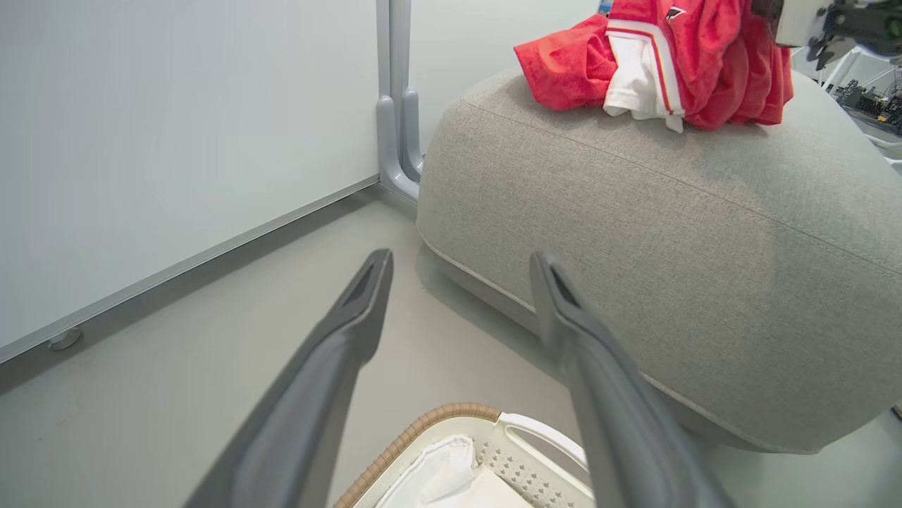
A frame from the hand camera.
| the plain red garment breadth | 8.6 cm |
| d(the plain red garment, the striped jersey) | 11.6 cm |
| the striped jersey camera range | 28.5 cm |
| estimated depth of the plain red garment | 33.0 cm |
